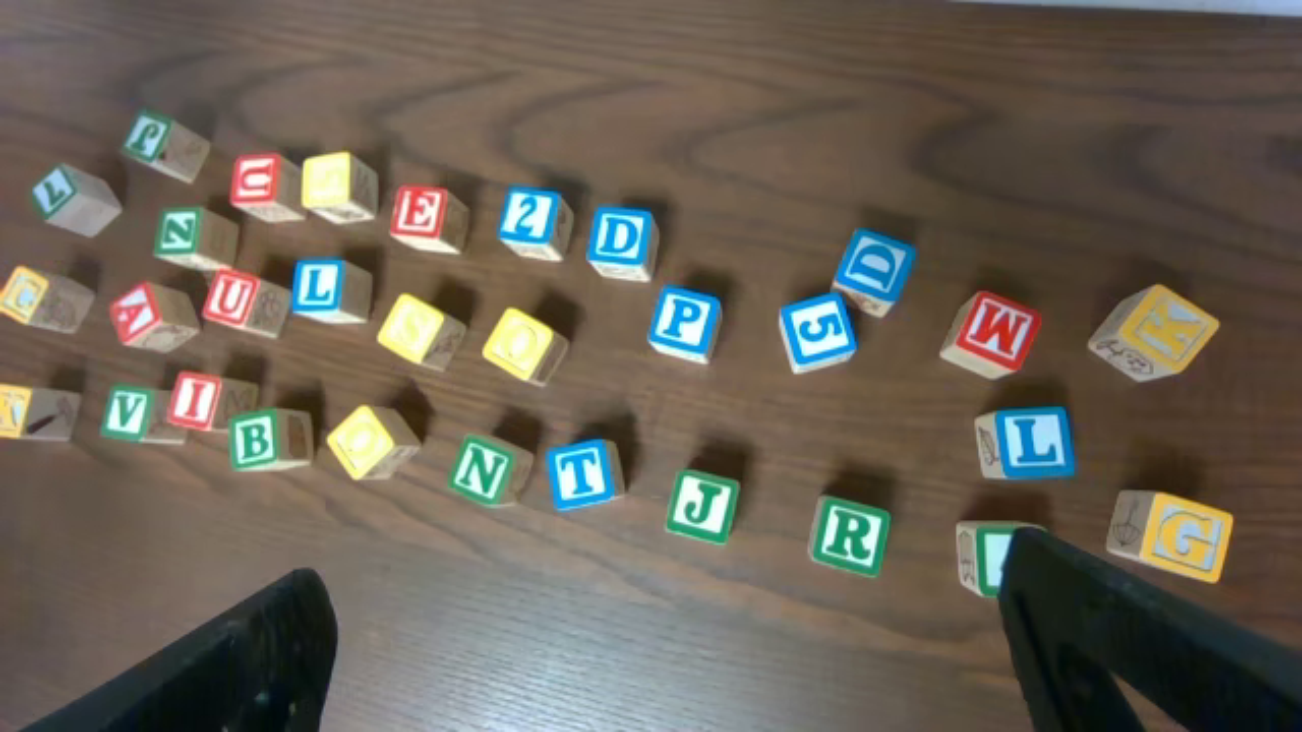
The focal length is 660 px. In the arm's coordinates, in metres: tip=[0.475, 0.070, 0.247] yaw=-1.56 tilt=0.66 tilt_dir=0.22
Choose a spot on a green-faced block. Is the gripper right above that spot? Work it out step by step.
Green-faced block: pixel (702, 501)
Going straight down, the gripper lands at: (722, 537)
Gap right in the image ~ -0.009 m
Gap up in the image ~ 0.017 m
Image right, in the arm's axes = (cos(yaw), sin(yaw)) = (cos(-1.56), sin(-1.56)) = (0.011, -1.000)
Image up, in the arm's axes = (-sin(yaw), cos(yaw)) = (1.000, 0.011)
Move = gap right * image right + gap up * image up = -0.009 * (0.011, -1.000) + 0.017 * (1.000, 0.011) = (0.017, 0.009) m
Target = tip + move = (0.475, 0.070) + (0.017, 0.009) = (0.492, 0.079) m
Distance to move = sqrt(0.017**2 + 0.009**2) = 0.019 m
Lined up (within 0.02 m)? 0.019 < 0.02, so yes
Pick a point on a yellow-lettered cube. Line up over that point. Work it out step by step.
Yellow-lettered cube: pixel (525, 346)
Going straight down, the gripper lands at: (722, 537)
Gap right in the image ~ -0.099 m
Gap up in the image ~ 0.095 m
Image right, in the arm's axes = (cos(yaw), sin(yaw)) = (cos(-1.56), sin(-1.56)) = (0.011, -1.000)
Image up, in the arm's axes = (-sin(yaw), cos(yaw)) = (1.000, 0.011)
Move = gap right * image right + gap up * image up = -0.099 * (0.011, -1.000) + 0.095 * (1.000, 0.011) = (0.094, 0.100) m
Target = tip + move = (0.475, 0.070) + (0.094, 0.100) = (0.569, 0.170) m
Distance to move = sqrt(0.094**2 + 0.100**2) = 0.137 m
Lined up already (within 0.02 m)? 0.137 >= 0.02, so no
